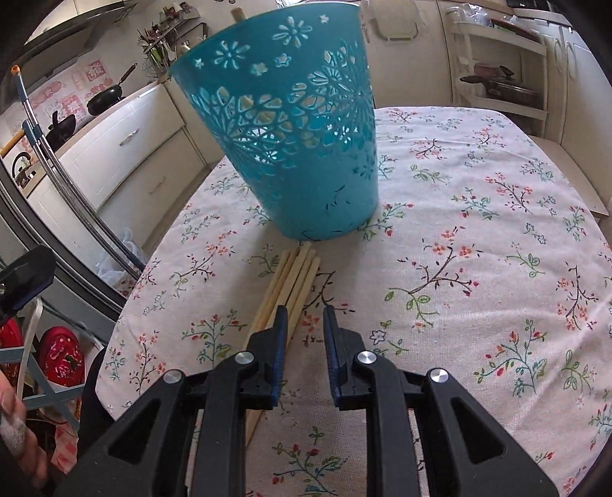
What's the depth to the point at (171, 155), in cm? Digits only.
113.0
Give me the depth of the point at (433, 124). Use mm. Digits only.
255
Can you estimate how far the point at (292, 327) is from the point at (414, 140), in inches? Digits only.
9.9
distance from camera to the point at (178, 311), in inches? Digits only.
7.1
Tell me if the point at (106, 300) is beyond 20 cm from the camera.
yes
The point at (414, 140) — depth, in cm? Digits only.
24.0
